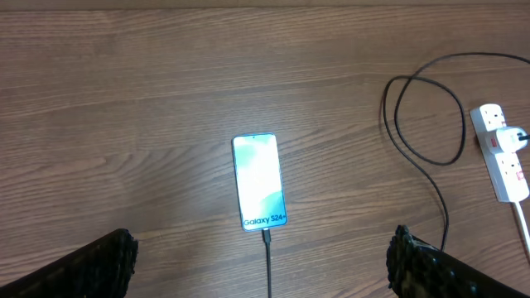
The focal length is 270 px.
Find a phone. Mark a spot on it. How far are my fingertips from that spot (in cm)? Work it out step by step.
Where the fingertips would meet: at (263, 244), depth ≈ 9.5 cm
Phone: at (258, 182), depth ≈ 45.3 cm
Forward = object depth − fingertip depth = 45.3 − 9.5 = 35.8 cm
Right of the fingertips ≈ -1.1 cm
Down from the fingertips ≈ 2.2 cm
Total distance = √(forward² + right² + down²) = √(35.8² + (-1.1)² + 2.2²) = 35.9 cm
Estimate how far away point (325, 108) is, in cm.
51.3
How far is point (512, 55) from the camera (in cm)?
64.4
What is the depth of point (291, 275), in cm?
44.6
